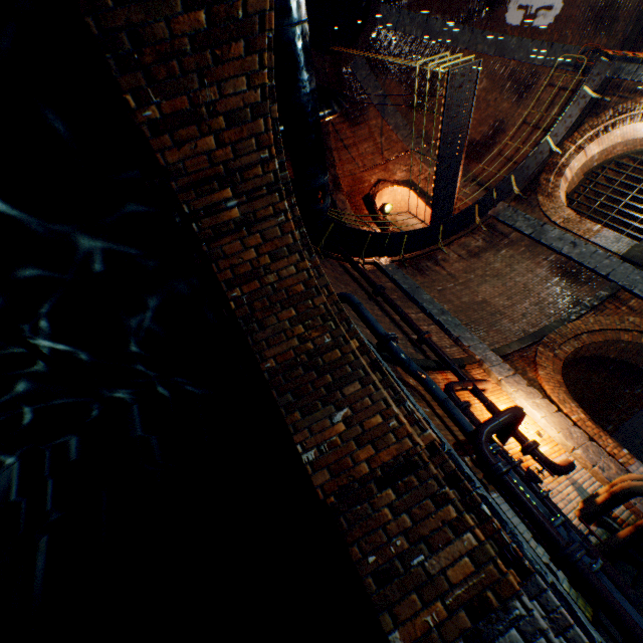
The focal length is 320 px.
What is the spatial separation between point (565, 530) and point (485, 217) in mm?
11502

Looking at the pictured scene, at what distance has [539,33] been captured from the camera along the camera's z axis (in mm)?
11992

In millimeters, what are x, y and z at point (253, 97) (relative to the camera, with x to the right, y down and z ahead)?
(-383, -1262, 1815)

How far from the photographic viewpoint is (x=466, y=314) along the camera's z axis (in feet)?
32.9

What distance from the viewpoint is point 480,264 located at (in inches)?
460

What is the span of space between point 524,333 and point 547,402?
266cm

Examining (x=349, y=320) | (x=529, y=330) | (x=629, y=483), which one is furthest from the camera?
(x=529, y=330)

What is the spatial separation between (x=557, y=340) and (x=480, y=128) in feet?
32.8

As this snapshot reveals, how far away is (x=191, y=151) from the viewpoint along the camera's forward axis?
189 cm

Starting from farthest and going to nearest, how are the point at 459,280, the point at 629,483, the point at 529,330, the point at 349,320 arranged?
the point at 459,280 > the point at 529,330 > the point at 629,483 > the point at 349,320

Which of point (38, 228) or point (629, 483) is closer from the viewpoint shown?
point (38, 228)

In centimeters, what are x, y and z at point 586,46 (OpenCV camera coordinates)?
(926, -961, 1124)

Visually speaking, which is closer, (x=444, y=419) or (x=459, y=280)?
(x=444, y=419)

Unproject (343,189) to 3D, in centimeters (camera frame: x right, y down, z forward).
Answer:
(93, -568, 1383)

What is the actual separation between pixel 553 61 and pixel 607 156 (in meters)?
4.28

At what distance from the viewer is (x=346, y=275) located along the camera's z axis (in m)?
9.81

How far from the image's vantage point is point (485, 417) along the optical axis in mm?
6688

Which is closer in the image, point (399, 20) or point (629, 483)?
point (629, 483)

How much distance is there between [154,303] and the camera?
302 cm

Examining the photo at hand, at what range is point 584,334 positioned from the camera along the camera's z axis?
9.21 meters

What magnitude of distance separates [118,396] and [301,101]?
4568mm

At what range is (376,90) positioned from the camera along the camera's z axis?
14250 mm

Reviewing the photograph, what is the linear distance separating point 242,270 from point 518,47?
16.4 meters
